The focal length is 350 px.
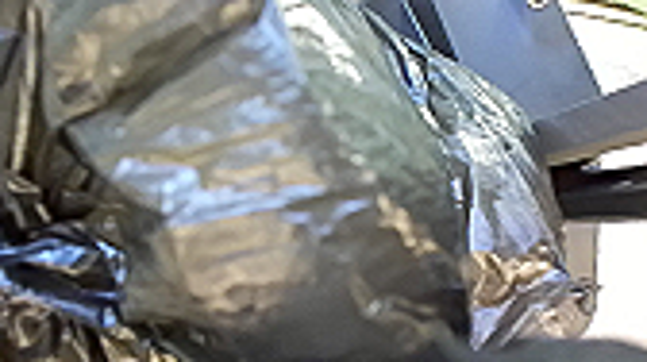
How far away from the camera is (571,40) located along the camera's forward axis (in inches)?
20.90

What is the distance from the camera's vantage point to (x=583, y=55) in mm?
525

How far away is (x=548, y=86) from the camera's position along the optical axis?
1.620 feet

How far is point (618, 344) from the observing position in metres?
0.078

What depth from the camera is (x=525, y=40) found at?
0.501m

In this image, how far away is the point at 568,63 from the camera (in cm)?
51.5

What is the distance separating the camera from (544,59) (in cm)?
50.5
